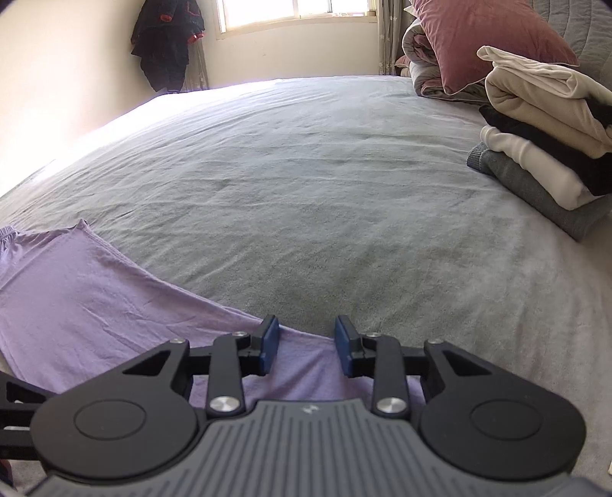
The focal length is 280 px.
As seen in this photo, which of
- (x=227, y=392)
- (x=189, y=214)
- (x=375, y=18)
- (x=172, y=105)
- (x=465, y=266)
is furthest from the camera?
(x=375, y=18)

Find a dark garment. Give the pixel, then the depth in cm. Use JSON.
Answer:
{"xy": [168, 41], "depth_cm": 164.5}

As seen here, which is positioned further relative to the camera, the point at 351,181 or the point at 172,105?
the point at 172,105

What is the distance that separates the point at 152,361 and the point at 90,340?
0.140 meters

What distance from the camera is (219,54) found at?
206.7 cm

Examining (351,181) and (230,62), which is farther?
(230,62)

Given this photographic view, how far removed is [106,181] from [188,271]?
0.374 m

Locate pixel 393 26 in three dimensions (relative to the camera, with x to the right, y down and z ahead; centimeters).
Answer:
(65.5, -174.1, 158.9)

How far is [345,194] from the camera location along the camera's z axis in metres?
0.281

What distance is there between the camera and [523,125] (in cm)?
23.3

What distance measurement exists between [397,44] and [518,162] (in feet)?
6.952

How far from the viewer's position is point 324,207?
0.264 m

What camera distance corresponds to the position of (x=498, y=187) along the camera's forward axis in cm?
28.1

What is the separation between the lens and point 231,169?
1.185ft

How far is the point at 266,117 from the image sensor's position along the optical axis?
0.579 metres

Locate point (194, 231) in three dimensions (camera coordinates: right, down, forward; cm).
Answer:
(-10.7, -2.1, 25.4)

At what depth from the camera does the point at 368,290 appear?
17.9 centimetres

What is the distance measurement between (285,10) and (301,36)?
34.1 centimetres
